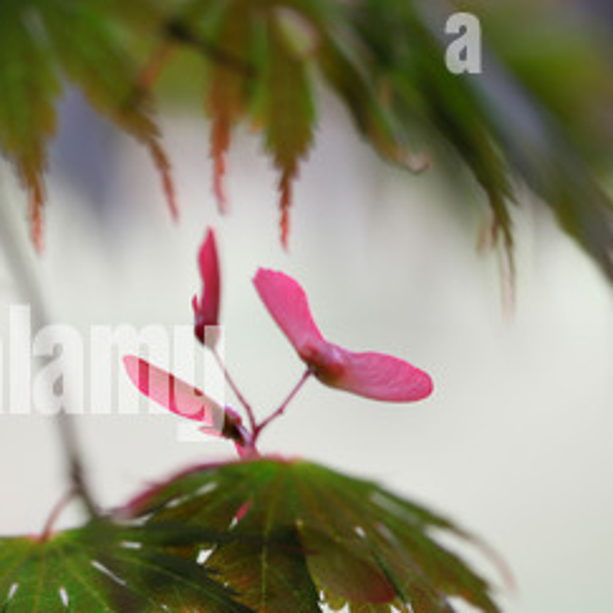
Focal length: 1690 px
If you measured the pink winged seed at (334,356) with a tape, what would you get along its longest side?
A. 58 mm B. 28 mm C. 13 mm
B. 28 mm
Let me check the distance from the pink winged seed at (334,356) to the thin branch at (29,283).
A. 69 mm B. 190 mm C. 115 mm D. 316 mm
A. 69 mm
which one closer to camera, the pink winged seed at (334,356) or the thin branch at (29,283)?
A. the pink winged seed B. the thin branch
A. the pink winged seed
